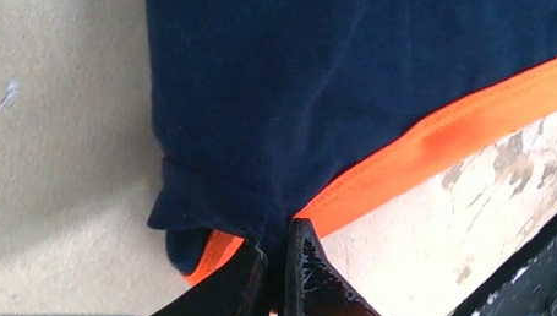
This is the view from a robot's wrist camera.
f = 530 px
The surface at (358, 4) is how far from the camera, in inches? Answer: Approximately 6.0 in.
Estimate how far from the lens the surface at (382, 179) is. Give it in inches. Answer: Approximately 6.9 in.
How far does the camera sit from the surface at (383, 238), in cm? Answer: Approximately 24.2 cm.
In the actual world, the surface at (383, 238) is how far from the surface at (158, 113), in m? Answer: Approximately 0.135 m.
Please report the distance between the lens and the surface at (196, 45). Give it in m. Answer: Approximately 0.143 m.
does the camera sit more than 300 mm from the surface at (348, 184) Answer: Nope.
